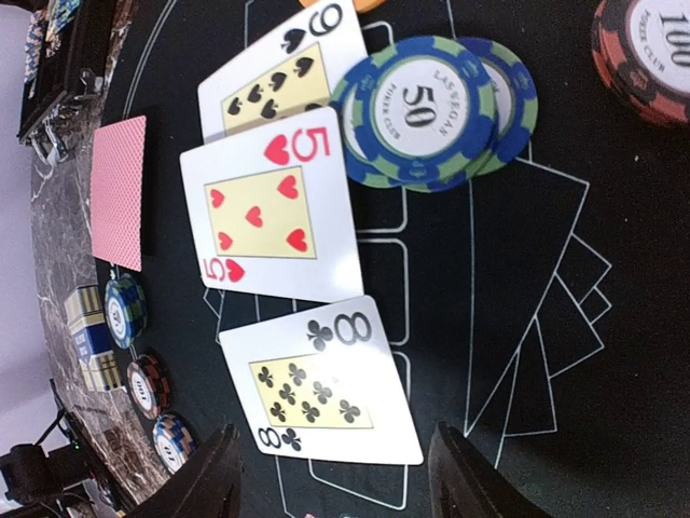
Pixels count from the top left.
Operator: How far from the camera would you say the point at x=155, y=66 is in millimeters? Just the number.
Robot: 180
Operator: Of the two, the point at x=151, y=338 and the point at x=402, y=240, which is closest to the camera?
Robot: point at x=402, y=240
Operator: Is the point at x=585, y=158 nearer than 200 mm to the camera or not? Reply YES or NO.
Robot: YES.
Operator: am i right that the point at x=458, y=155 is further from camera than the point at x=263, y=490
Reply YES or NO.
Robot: NO.
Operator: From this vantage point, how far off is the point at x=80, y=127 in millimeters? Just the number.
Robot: 274
